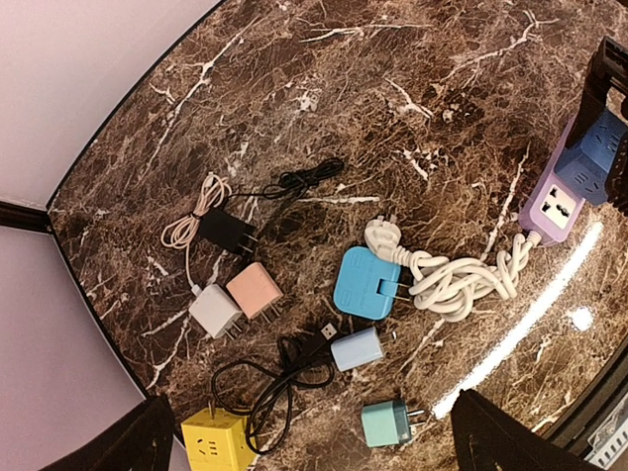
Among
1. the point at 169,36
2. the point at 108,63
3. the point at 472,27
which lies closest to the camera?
the point at 472,27

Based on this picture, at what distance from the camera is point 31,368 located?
0.286 metres

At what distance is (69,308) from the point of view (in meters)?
0.421

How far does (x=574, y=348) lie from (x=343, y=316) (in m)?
0.259

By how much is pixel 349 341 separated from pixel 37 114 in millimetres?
516

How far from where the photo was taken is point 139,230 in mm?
400

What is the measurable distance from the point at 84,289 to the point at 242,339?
0.263m

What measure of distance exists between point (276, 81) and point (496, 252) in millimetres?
316

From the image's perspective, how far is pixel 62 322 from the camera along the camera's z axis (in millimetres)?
389

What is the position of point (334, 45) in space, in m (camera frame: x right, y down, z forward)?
(0.026, -0.236, 0.375)

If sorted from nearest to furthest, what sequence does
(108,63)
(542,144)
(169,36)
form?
(542,144) < (108,63) < (169,36)

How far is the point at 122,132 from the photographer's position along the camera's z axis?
0.430 meters

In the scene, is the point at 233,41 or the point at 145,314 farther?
the point at 233,41

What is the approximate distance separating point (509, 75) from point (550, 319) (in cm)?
27.8

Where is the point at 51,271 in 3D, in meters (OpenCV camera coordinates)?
(-0.431, 0.059, 0.440)

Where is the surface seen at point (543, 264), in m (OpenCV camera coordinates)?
(0.238, 0.030, 0.296)

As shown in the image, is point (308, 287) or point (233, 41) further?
point (233, 41)

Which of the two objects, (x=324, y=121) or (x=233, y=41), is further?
(x=233, y=41)

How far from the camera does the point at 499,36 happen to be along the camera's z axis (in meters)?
0.334

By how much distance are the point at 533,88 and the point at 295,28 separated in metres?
0.309

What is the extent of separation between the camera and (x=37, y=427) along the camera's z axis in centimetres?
23.5

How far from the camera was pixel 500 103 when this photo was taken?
0.325 metres

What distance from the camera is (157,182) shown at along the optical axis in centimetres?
40.2
